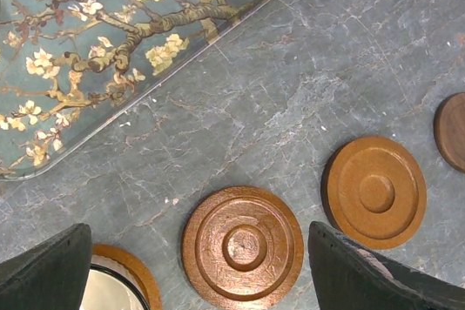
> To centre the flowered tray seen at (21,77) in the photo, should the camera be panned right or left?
left
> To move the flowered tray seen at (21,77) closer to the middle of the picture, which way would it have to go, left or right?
right
